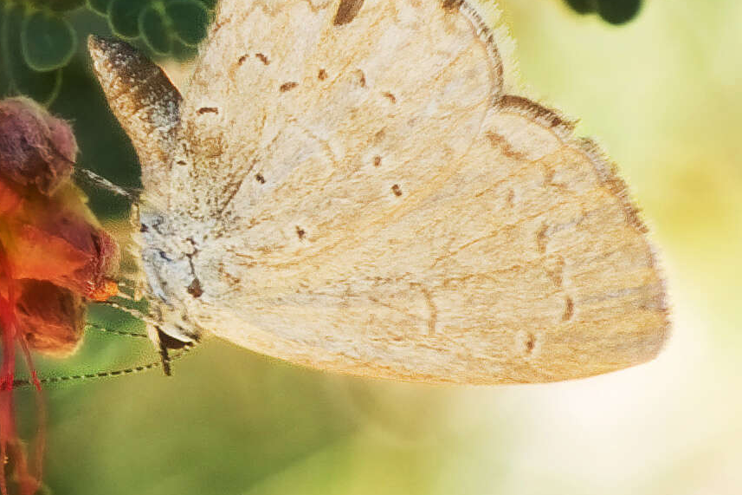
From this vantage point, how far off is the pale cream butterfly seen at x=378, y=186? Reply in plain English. About 0.062 metres.
